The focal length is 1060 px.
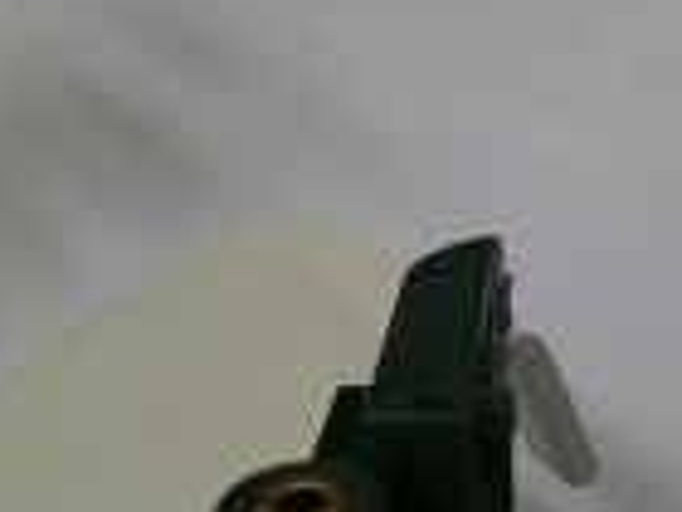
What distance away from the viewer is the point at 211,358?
14.22 inches

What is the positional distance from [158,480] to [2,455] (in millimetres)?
58

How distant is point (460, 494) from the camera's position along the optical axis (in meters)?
0.072

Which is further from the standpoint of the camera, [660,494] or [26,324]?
[26,324]

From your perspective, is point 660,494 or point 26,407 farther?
point 26,407

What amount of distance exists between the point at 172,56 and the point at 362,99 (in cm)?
10.6

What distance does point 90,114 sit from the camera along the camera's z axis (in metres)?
0.481

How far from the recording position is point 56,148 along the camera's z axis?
0.471 metres

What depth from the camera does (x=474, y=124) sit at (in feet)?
1.320

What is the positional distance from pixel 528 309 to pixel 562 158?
70 millimetres

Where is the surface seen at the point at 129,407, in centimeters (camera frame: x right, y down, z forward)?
(-6.5, 4.8, 35.8)

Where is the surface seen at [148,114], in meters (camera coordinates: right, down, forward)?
(-0.078, -0.060, 0.469)

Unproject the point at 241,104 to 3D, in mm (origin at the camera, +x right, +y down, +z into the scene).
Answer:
(-39, -63, 455)

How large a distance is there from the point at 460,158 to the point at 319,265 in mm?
66

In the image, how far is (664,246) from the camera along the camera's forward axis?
1.086 ft

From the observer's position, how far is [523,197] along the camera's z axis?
1.203 ft

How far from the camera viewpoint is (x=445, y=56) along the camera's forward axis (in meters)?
0.437

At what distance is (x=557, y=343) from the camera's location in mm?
319

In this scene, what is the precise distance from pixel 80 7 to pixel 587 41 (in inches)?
10.24

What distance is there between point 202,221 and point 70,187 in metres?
0.070
